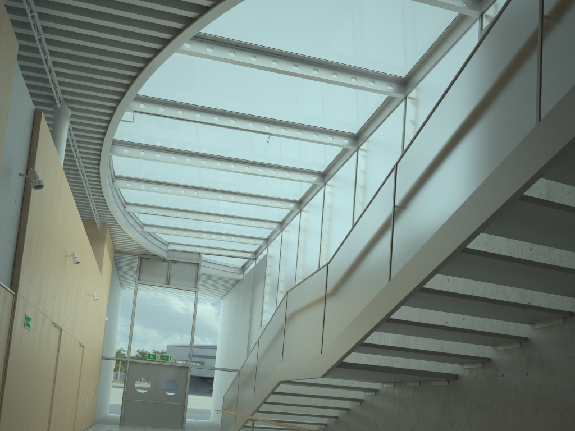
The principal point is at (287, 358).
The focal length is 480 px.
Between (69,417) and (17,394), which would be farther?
(69,417)

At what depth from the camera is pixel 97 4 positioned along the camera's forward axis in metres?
5.20

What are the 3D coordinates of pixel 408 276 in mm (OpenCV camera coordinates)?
(876, -589, 3455)

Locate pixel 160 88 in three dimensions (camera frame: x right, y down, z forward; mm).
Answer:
(-1993, -4241, 7510)

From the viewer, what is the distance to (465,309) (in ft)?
13.1

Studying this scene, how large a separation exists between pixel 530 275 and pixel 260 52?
526 centimetres

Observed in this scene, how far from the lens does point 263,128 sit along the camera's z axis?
8.38m

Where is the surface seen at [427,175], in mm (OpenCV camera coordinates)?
(994, -1294, 3383)

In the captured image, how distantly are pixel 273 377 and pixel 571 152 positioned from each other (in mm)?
4887

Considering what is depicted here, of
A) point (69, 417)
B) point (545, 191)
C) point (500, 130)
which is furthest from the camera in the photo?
point (69, 417)

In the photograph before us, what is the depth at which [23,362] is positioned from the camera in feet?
18.4

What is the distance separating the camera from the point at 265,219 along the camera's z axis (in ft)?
44.5

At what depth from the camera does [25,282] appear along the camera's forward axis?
534cm

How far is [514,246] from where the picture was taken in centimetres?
466

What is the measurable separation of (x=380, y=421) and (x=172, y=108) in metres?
6.12

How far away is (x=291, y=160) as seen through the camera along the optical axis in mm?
9903

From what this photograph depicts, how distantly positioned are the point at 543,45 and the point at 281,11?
458 centimetres

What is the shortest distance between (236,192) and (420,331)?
8563mm

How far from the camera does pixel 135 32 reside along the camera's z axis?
5.72 meters

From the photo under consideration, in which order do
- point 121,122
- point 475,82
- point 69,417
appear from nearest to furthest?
point 475,82 < point 121,122 < point 69,417

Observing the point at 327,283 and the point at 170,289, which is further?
the point at 170,289

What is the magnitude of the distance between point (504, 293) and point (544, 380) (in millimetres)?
1025
